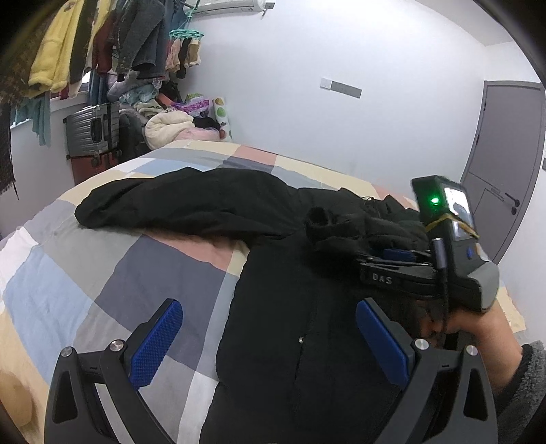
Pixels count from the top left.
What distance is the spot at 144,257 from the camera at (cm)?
Roughly 29.7 cm
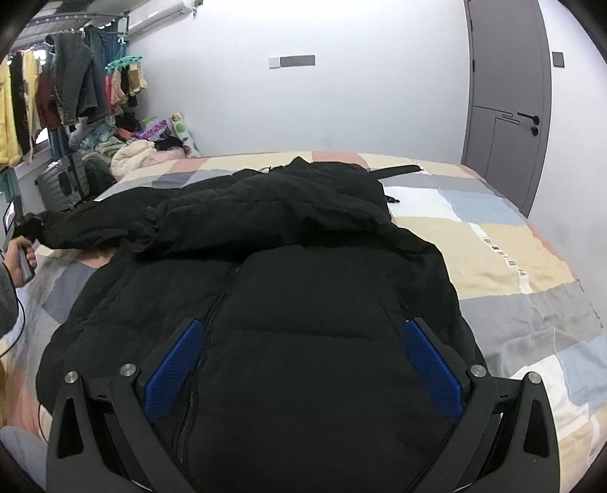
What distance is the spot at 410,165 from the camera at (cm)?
Roughly 74.5 cm
